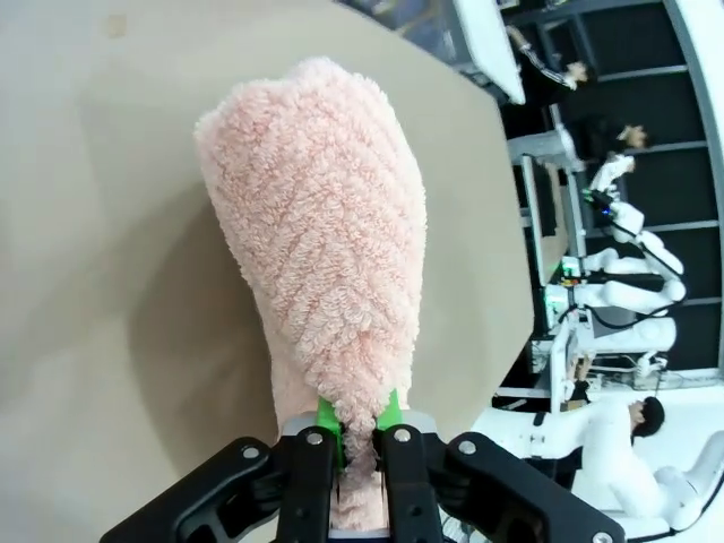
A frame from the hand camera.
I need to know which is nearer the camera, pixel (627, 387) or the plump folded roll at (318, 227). The plump folded roll at (318, 227).
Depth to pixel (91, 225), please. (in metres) 0.182 metres.
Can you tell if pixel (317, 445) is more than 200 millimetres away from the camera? No.
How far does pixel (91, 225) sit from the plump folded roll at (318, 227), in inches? 5.7 inches.
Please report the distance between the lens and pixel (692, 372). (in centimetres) 346.5 centimetres.
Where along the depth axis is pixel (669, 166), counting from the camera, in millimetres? 3351 millimetres.
